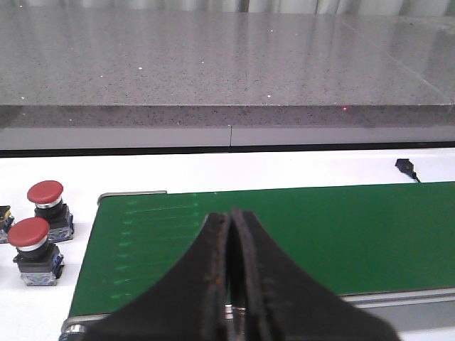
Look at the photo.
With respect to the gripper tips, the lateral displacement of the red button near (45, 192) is 21 cm to the left.
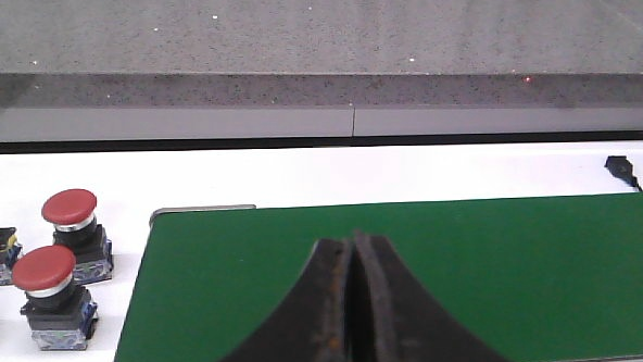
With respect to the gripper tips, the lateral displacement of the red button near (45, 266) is 20 cm to the left.
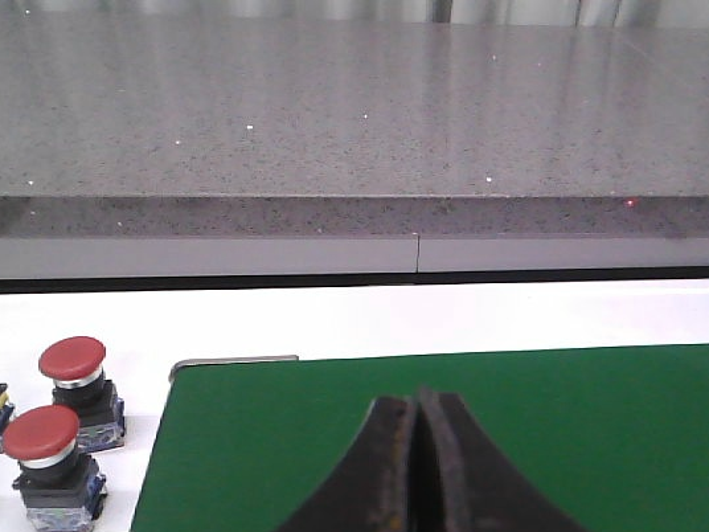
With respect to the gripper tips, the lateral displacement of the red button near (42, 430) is 20 cm to the left.
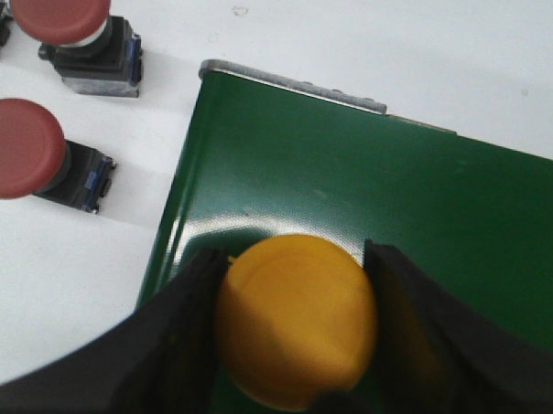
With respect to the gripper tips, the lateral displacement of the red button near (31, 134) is 10 cm to the left.
